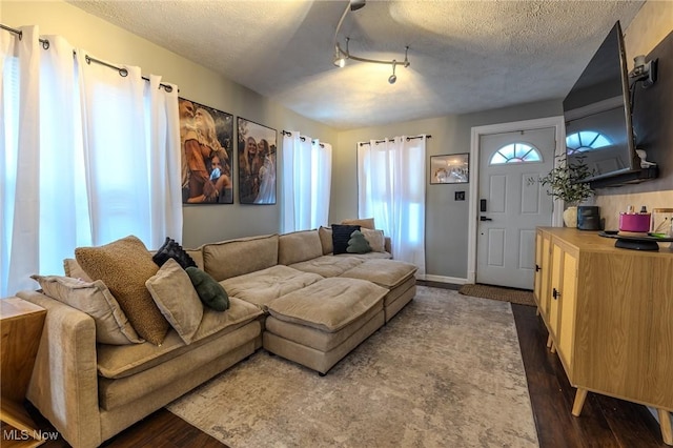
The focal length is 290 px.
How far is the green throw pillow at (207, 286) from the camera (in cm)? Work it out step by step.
Endpoints: (196, 266), (219, 312)
True size ≈ 32.3 cm
Apparent size = √((219 - 196)² + (312 - 266)²) = 51 px
Depth = focal length · true size / apparent size = 290 · 32.3 / 51 = 183.7 cm
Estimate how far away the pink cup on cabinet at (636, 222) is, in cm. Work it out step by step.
Endpoints: (619, 222), (650, 222)
True size ≈ 14.8 cm
Apparent size = 650 - 619 = 31 px
Depth = focal length · true size / apparent size = 290 · 14.8 / 31 = 138.5 cm
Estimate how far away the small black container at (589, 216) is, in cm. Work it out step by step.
Endpoints: (588, 205), (588, 230)
True size ≈ 20.3 cm
Apparent size = 230 - 205 = 25 px
Depth = focal length · true size / apparent size = 290 · 20.3 / 25 = 235.5 cm
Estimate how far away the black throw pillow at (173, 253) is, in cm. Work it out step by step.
Endpoints: (152, 258), (192, 258)
True size ≈ 28.3 cm
Apparent size = 192 - 152 = 40 px
Depth = focal length · true size / apparent size = 290 · 28.3 / 40 = 205.2 cm
